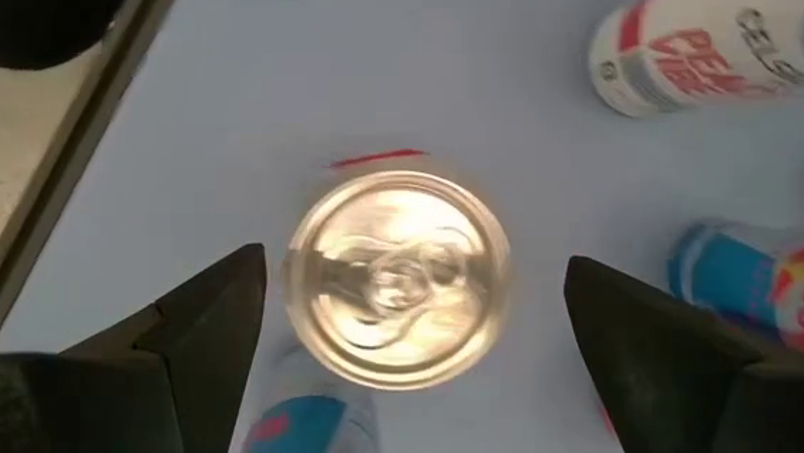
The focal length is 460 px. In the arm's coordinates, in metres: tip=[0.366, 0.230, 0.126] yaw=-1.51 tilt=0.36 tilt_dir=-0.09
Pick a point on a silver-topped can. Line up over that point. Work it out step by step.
Silver-topped can: at (399, 279)
Spot straight below the gripper: (418, 270)
Gap right in the image ≈ -0.005 m
Gap up in the image ≈ -0.002 m
Image right, in the arm's axes = (cos(yaw), sin(yaw)) = (cos(-1.51), sin(-1.51)) = (0.061, -0.998)
Image up, in the arm's axes = (-sin(yaw), cos(yaw)) = (0.998, 0.061)
Move = gap right × image right + gap up × image up = -0.005 × (0.061, -0.998) + (-0.002) × (0.998, 0.061) = (-0.002, 0.005) m
Goal = tip + move = (0.366, 0.230) + (-0.002, 0.005) = (0.364, 0.235) m
Length of the move = √((-0.002)² + 0.005²) = 0.005 m
Lined up already (within 0.02 m)? 0.005 < 0.02, so yes
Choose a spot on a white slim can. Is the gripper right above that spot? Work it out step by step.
White slim can: at (717, 39)
Spot straight below the gripper: (418, 270)
Gap right in the image ≈ 0.107 m
Gap up in the image ≈ 0.074 m
Image right, in the arm's axes = (cos(yaw), sin(yaw)) = (cos(-1.51), sin(-1.51)) = (0.061, -0.998)
Image up, in the arm's axes = (-sin(yaw), cos(yaw)) = (0.998, 0.061)
Move = gap right × image right + gap up × image up = 0.107 × (0.061, -0.998) + 0.074 × (0.998, 0.061) = (0.080, -0.102) m
Goal = tip + move = (0.366, 0.230) + (0.080, -0.102) = (0.446, 0.128) m
Length of the move = √(0.080² + (-0.102)²) = 0.130 m
Lined up (within 0.02 m)? 0.130 ≥ 0.02, so no
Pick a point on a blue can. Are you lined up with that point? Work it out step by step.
Blue can: at (762, 282)
Spot straight below the gripper: (418, 270)
Gap right in the image ≈ 0.160 m
Gap up in the image ≈ -0.018 m
Image right, in the arm's axes = (cos(yaw), sin(yaw)) = (cos(-1.51), sin(-1.51)) = (0.061, -0.998)
Image up, in the arm's axes = (-sin(yaw), cos(yaw)) = (0.998, 0.061)
Move = gap right × image right + gap up × image up = 0.160 × (0.061, -0.998) + (-0.018) × (0.998, 0.061) = (-0.008, -0.161) m
Goal = tip + move = (0.366, 0.230) + (-0.008, -0.161) = (0.358, 0.069) m
Length of the move = √((-0.008)² + (-0.161)²) = 0.161 m
Lined up (within 0.02 m)? 0.161 ≥ 0.02, so no
